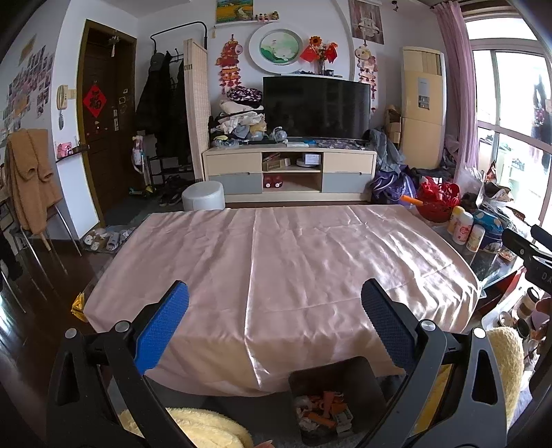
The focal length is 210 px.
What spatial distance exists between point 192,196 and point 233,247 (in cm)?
93.6

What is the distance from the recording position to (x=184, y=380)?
36.5 cm

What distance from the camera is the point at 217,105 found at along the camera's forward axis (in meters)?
1.854

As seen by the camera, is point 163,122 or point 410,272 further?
point 163,122

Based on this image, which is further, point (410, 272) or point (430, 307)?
point (410, 272)

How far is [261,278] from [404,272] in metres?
0.340

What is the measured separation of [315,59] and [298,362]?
232.7cm

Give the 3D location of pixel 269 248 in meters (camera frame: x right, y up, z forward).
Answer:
(-0.019, -0.068, 0.545)

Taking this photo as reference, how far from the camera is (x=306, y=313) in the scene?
0.360 metres

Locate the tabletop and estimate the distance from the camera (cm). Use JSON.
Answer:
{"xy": [283, 275], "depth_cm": 45.4}

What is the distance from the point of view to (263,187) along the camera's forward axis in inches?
72.29

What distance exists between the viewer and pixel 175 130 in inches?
70.36

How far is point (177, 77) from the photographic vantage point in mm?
1564

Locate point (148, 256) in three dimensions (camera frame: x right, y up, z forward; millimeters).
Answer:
(-356, -95, 507)

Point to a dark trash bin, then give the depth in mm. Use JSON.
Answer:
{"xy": [336, 396], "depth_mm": 439}

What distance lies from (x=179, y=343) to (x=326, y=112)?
209.0 cm

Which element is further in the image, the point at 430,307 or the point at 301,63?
the point at 301,63

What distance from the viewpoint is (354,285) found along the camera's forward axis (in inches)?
16.45

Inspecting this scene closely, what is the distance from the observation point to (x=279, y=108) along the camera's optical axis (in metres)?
1.786
